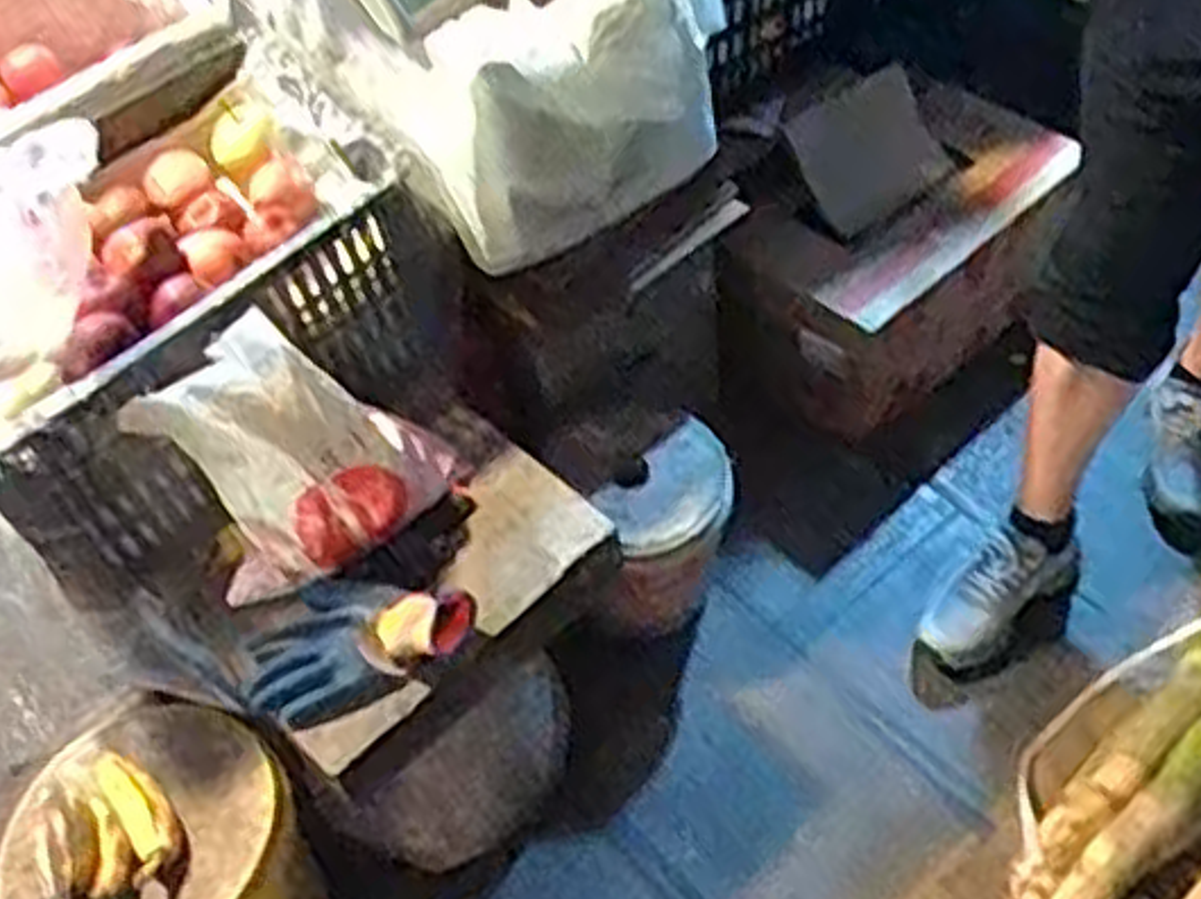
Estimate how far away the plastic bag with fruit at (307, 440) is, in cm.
127.4
